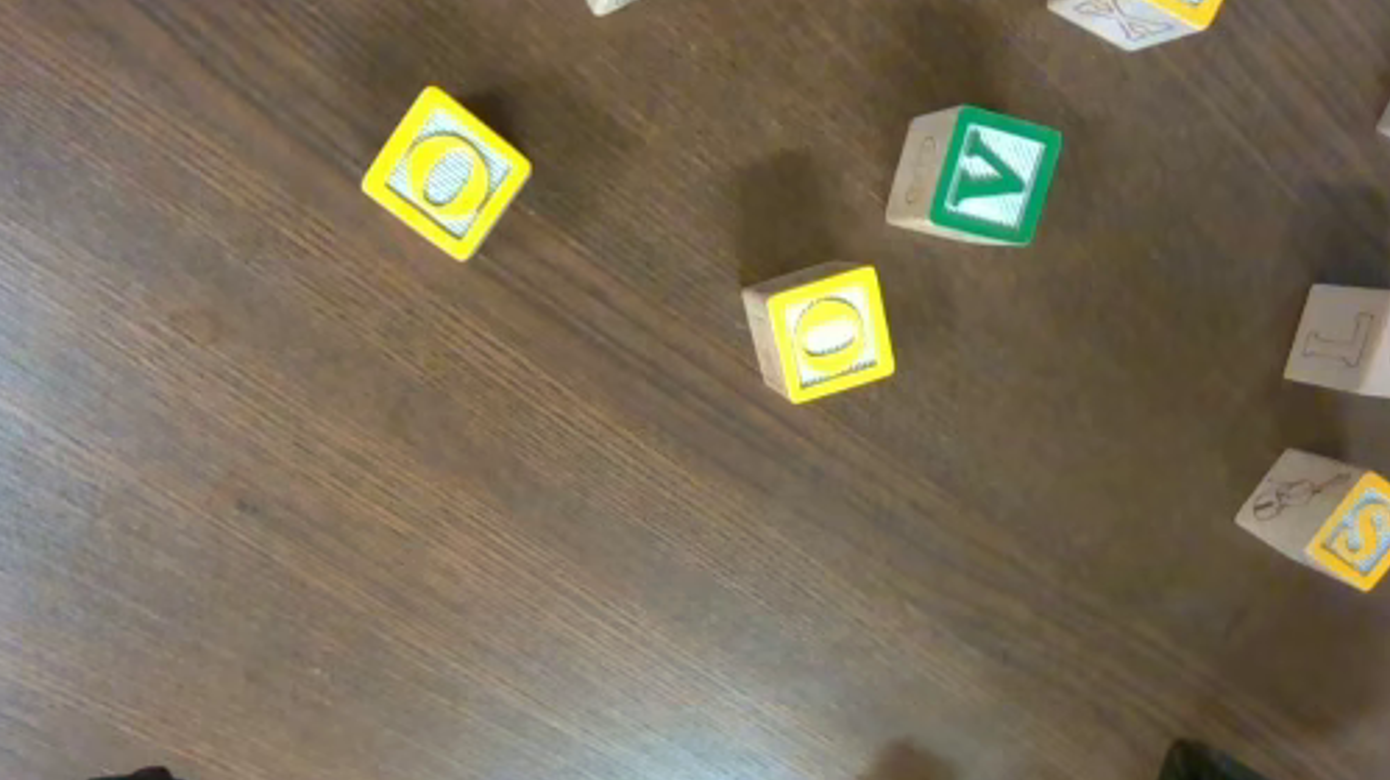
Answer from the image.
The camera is 27 cm above the table.
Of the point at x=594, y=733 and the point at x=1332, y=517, the point at x=1332, y=517 is higher.
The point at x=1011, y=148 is 3 cm above the table.
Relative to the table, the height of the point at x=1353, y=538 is 3 cm.
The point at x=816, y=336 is 3 cm above the table.
